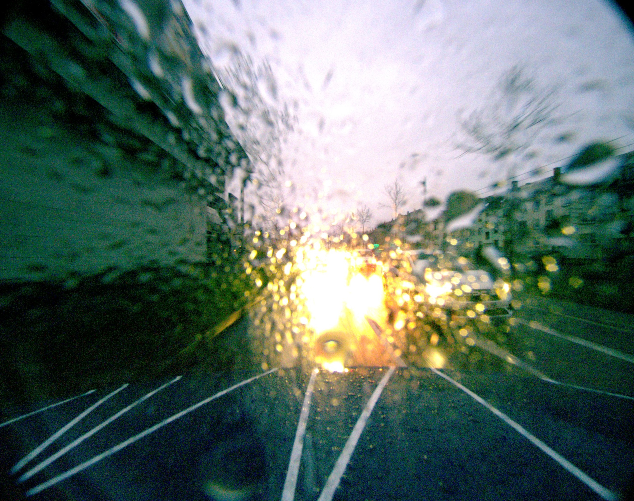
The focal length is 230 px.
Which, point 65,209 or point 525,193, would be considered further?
point 525,193

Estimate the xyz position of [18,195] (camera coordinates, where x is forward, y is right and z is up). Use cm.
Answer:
(945, -1241, 228)

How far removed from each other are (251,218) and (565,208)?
5084 centimetres

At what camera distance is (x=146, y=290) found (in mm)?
9389

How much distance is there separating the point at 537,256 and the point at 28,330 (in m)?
42.8

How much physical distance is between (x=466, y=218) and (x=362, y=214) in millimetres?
39780

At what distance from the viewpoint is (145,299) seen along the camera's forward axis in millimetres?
7689

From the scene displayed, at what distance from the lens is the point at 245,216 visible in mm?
42310

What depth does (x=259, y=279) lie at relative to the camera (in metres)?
12.0

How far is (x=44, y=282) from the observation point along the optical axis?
33.0 feet

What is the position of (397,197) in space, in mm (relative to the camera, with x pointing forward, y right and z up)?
(22155, 7802, 5162)

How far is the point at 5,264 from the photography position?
8.99 meters

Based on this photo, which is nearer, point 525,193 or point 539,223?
point 539,223

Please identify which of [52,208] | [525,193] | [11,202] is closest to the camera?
[11,202]

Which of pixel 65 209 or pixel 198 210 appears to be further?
pixel 198 210

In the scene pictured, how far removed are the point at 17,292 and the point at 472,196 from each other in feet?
253

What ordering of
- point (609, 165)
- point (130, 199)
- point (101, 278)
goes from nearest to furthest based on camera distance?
1. point (101, 278)
2. point (130, 199)
3. point (609, 165)

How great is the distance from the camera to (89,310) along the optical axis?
6279 millimetres

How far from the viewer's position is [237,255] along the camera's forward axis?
120 ft

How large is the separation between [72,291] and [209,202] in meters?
24.0

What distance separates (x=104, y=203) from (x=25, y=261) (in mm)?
5012

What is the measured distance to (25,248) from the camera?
960cm

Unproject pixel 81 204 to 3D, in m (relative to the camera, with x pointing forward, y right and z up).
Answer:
(12.06, -12.49, 2.43)
